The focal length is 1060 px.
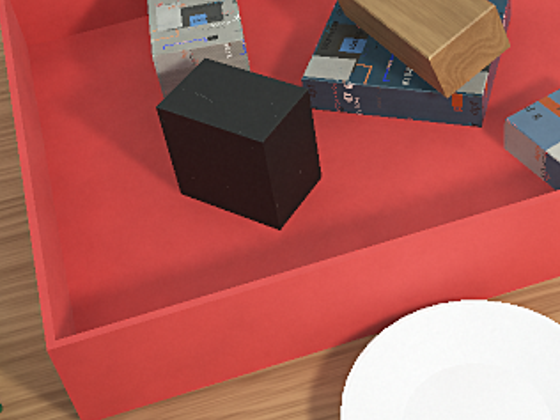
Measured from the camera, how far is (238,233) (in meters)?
0.733

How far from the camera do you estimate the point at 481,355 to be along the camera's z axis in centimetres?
63.2

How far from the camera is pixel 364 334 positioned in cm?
65.8

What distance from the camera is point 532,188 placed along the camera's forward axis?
72.4 cm

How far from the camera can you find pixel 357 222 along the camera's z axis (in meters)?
0.725

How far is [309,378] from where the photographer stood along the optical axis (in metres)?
0.645

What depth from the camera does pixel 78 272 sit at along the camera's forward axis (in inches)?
28.67

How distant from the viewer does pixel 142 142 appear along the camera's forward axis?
81.2 cm
